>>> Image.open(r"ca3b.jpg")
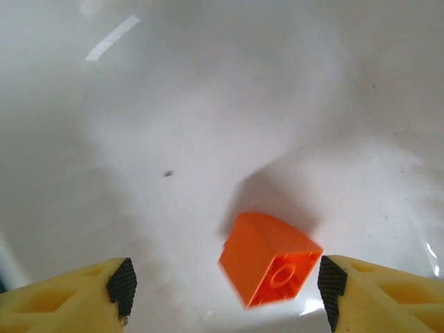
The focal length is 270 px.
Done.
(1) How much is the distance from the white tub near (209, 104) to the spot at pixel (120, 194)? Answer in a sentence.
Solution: The distance from the white tub near (209, 104) to the spot at pixel (120, 194) is 7.2 cm.
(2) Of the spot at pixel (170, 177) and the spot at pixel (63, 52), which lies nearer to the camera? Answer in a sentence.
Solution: Out of the spot at pixel (170, 177) and the spot at pixel (63, 52), closest to the camera is the spot at pixel (63, 52).
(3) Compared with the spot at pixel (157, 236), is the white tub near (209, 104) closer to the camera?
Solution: Yes
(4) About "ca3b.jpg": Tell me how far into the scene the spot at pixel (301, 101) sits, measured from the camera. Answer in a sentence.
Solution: Relative to the camera, the spot at pixel (301, 101) sits at a depth of 12.2 cm.
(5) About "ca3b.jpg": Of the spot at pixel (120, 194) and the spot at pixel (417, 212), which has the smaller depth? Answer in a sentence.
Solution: Of the spot at pixel (120, 194) and the spot at pixel (417, 212), the one in front from the camera's view is the spot at pixel (417, 212).
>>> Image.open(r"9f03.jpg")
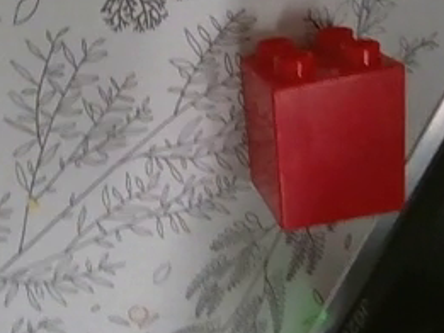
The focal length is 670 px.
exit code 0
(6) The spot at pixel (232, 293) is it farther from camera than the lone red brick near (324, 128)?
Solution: Yes
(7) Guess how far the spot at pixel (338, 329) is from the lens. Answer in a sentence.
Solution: The range from the camera to the spot at pixel (338, 329) is 22.8 cm.
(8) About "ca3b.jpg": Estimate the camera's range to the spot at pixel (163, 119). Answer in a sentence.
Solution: Along the camera's viewing axis, the spot at pixel (163, 119) is 13.9 cm out.
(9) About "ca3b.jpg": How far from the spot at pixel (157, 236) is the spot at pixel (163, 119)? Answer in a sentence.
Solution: Taking depth into account, the spot at pixel (163, 119) and the spot at pixel (157, 236) are 6.7 cm apart.
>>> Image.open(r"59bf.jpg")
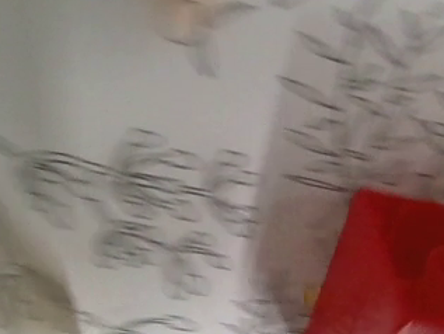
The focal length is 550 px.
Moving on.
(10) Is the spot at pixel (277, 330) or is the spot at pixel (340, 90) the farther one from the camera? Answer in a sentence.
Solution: Comparing how far the spot at pixel (277, 330) and the spot at pixel (340, 90) are from the camera, the farther is the spot at pixel (277, 330).
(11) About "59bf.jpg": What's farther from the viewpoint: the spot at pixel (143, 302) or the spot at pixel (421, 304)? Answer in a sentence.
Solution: Seen from the camera, of the spot at pixel (143, 302) and the spot at pixel (421, 304) the further one is the spot at pixel (143, 302).
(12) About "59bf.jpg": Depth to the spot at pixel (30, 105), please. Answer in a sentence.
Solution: The range from the camera to the spot at pixel (30, 105) is 8.5 cm.
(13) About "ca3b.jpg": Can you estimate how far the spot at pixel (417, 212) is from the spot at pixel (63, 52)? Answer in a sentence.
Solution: The direct distance between the spot at pixel (63, 52) and the spot at pixel (417, 212) works out to 17.3 cm.
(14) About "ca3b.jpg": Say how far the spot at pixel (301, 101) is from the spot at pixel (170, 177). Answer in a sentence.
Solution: Between the spot at pixel (301, 101) and the spot at pixel (170, 177), the distance is 7.7 cm.
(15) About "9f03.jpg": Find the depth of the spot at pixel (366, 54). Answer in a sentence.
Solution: The spot at pixel (366, 54) lies at roughly 16.3 cm from the camera.
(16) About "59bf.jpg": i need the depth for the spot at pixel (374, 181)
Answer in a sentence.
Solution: The estimated depth of the spot at pixel (374, 181) from the camera is 8.8 cm.
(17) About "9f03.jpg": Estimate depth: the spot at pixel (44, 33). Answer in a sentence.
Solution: The spot at pixel (44, 33) has a depth from the camera of 17.1 cm.
